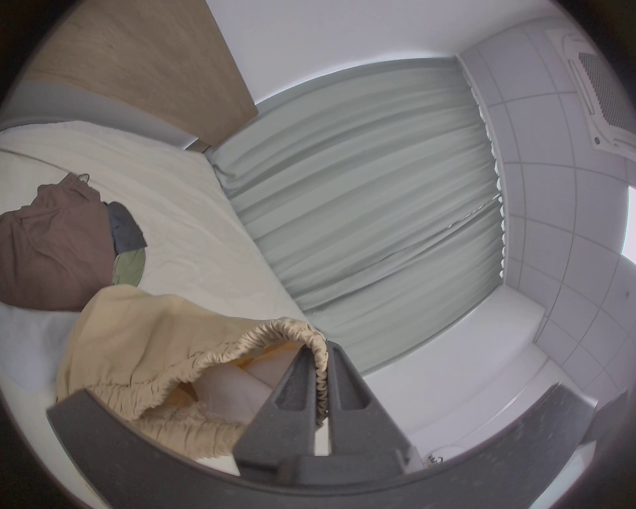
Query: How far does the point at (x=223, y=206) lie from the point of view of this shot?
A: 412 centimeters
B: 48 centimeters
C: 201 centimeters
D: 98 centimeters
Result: D
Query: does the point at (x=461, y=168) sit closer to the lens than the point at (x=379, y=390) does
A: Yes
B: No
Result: A
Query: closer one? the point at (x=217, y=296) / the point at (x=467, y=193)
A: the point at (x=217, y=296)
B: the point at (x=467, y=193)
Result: A
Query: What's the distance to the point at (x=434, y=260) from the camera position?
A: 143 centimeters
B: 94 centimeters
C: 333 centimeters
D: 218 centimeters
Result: A
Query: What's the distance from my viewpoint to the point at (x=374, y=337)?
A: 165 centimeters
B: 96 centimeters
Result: A
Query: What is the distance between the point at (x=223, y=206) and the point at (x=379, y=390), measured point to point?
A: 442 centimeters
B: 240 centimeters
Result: B
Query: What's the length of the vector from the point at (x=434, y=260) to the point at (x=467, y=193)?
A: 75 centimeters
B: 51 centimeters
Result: A
